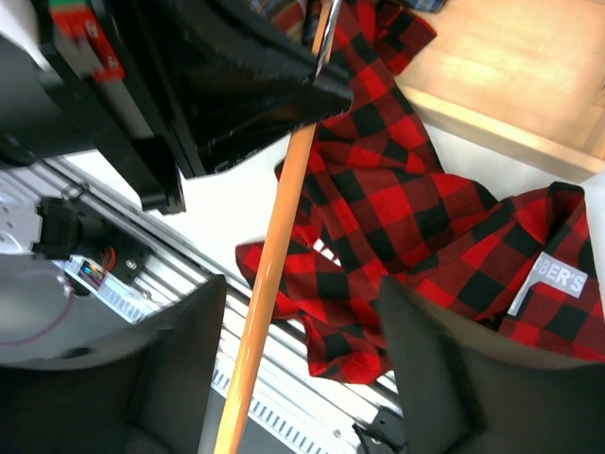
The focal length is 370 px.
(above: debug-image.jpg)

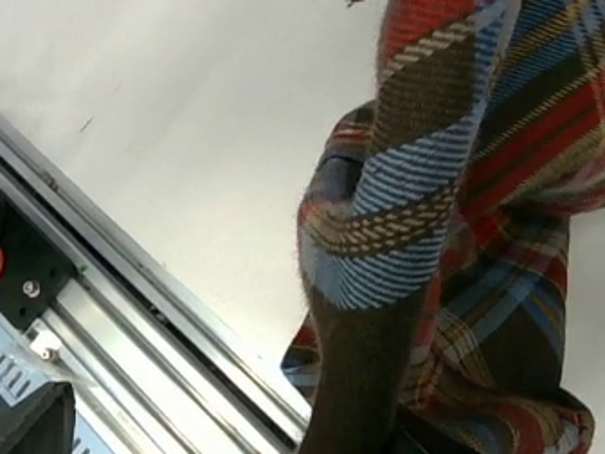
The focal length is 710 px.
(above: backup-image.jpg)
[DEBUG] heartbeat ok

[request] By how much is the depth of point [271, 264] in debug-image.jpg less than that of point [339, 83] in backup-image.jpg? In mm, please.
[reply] 342 millimeters
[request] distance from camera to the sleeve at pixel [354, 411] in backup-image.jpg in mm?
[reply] 107 millimeters
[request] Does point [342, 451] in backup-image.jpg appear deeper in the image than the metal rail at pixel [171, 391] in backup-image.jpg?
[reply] nope
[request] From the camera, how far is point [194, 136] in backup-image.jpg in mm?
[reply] 539 millimeters
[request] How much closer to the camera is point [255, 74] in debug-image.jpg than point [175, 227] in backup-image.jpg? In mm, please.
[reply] 396 millimeters
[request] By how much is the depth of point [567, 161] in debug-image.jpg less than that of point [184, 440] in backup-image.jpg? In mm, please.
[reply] 70 millimeters
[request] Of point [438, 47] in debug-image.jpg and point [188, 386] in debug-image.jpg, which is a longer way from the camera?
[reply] point [438, 47] in debug-image.jpg
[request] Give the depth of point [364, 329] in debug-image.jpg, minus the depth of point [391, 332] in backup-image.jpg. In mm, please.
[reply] 342 millimeters
